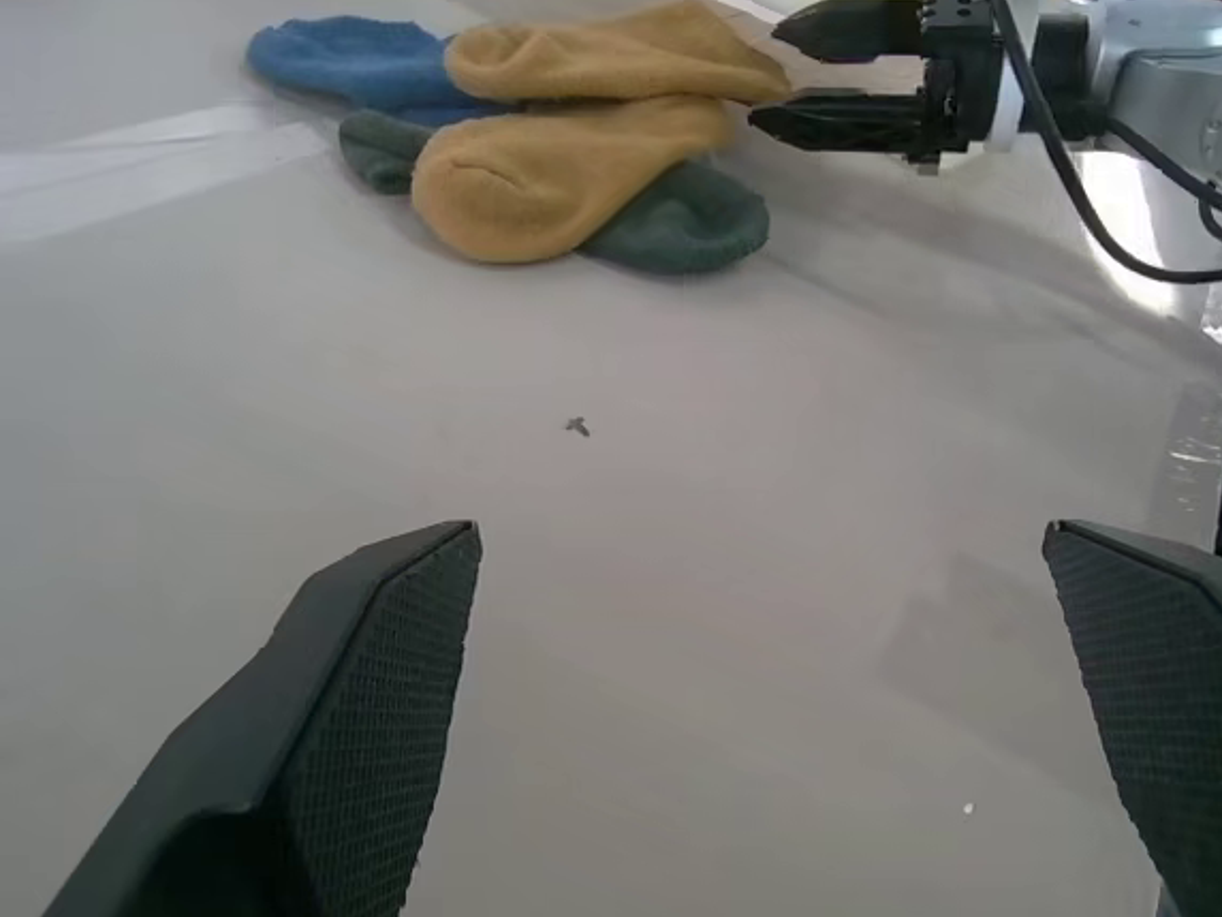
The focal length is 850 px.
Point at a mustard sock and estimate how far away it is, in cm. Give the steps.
Location: (663, 50)
Edges: (447, 47), (755, 50)
Size in the image = √((755 - 447)² + (50 - 47)²) = 308 px
Real size ≈ 15.1 cm
Distance from the camera = focal length · real size / size in the image = 850 · 15.1 / 308 = 41.7 cm
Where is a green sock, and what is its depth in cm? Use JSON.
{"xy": [695, 221], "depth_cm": 32.7}
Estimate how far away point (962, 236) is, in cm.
40.2
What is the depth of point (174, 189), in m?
0.303
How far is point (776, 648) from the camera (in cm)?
20.1
